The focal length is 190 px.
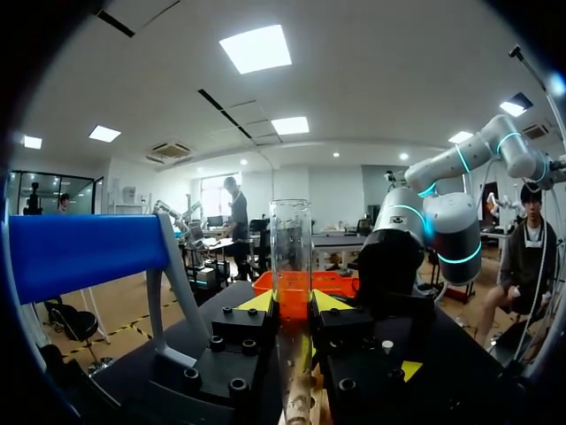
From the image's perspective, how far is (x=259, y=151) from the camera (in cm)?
394.6

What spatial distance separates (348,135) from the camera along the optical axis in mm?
3381

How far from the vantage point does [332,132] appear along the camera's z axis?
10.740ft

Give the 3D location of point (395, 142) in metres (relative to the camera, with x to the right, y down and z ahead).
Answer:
(2.262, -1.735, 3.387)

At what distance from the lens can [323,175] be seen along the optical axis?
5194mm

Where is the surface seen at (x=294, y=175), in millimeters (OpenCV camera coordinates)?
(84, -1319, 5307)

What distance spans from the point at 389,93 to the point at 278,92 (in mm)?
1501

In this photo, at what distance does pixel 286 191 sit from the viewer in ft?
17.526

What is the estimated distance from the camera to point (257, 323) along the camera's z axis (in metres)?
0.074

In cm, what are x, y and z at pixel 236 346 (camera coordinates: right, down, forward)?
(-2.4, 5.5, 6.7)

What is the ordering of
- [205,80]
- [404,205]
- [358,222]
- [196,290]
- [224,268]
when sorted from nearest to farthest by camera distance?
[404,205], [205,80], [196,290], [224,268], [358,222]

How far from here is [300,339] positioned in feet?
0.290

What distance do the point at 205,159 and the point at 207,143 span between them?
667 millimetres

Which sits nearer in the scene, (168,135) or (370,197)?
(168,135)

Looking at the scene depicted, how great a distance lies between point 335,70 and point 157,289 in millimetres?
2344

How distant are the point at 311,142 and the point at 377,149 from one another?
1.547 metres

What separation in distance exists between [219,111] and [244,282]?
259.2 cm

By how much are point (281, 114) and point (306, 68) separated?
109.6 centimetres

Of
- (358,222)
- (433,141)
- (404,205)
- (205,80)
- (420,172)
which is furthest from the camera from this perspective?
(358,222)

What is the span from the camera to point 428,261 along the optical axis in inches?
127.25

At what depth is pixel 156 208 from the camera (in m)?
2.122

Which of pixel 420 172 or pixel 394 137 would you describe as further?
pixel 394 137

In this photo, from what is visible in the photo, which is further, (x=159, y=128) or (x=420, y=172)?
(x=159, y=128)
